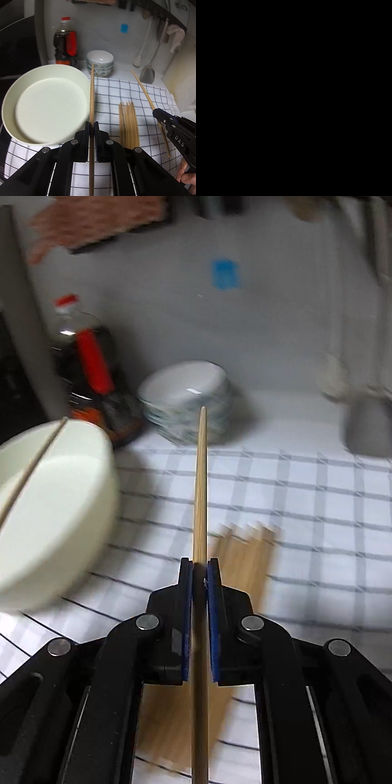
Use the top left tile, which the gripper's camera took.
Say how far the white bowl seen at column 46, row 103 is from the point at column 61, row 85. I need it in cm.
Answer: 9.4 cm.
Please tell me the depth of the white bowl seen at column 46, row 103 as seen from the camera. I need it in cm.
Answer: 26.0 cm.
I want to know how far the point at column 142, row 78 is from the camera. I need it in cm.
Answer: 42.2 cm.
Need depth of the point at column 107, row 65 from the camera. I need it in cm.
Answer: 34.5 cm.
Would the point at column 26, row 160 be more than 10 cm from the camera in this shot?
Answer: Yep.
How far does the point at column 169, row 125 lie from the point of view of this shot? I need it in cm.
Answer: 11.4 cm.
